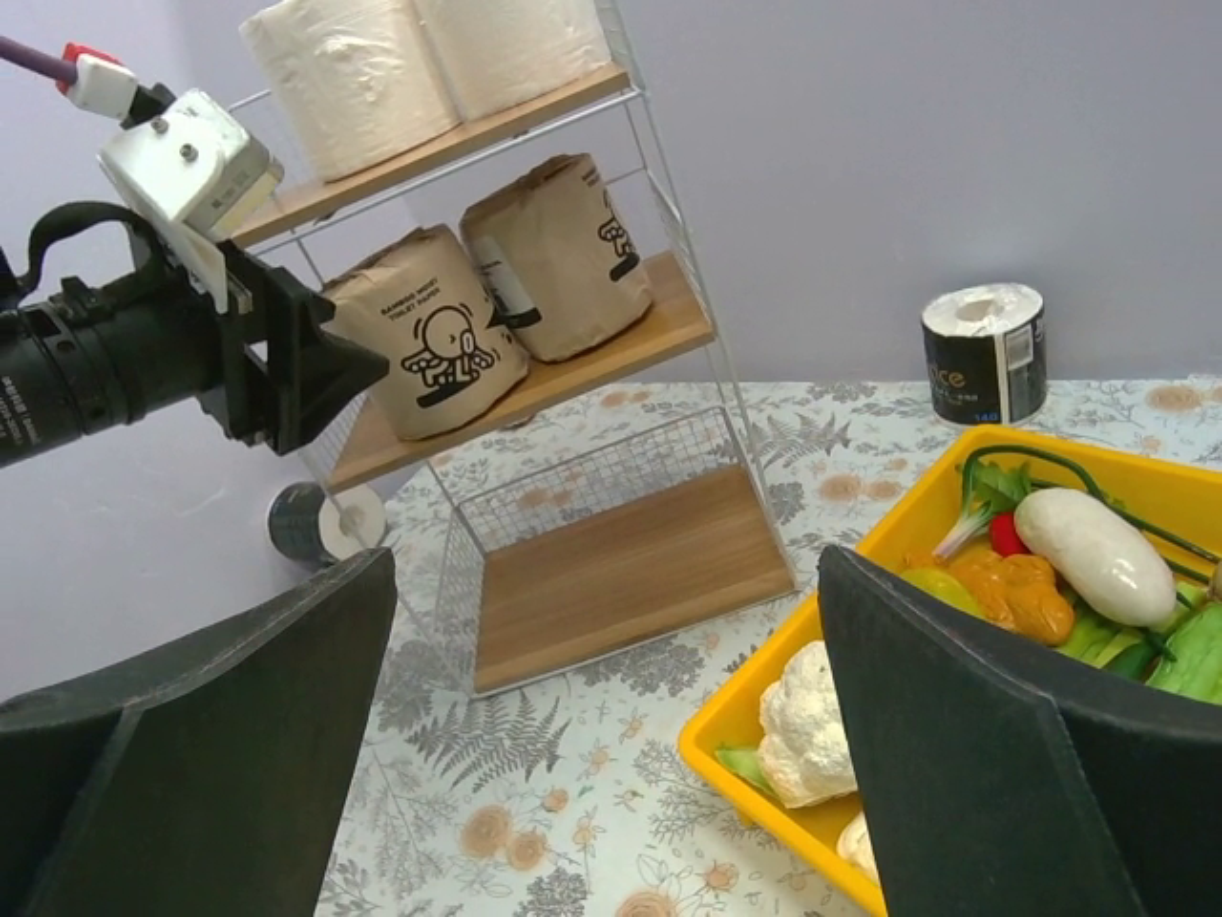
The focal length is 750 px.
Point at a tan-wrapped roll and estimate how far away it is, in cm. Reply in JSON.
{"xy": [413, 300], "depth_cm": 46.7}
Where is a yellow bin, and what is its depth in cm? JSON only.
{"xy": [1169, 495], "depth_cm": 51.4}
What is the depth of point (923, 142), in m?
0.674
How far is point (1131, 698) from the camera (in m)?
0.075
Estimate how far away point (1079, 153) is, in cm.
61.8
